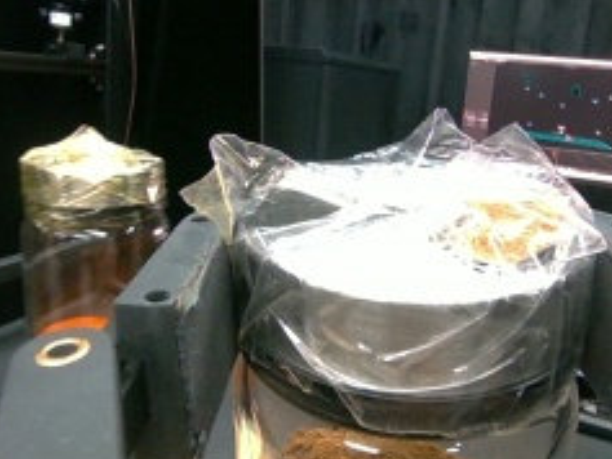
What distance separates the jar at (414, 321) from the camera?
Roughly 7.2 cm

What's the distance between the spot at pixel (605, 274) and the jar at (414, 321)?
Roughly 3.4 cm

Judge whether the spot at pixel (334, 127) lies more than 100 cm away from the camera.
Yep

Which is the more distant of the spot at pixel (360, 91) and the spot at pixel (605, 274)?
The spot at pixel (360, 91)

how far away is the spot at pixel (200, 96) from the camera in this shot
Roughly 139.6 cm

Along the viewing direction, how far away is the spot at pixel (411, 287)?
Roughly 7.4 cm

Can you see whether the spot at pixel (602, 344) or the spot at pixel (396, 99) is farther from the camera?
The spot at pixel (396, 99)

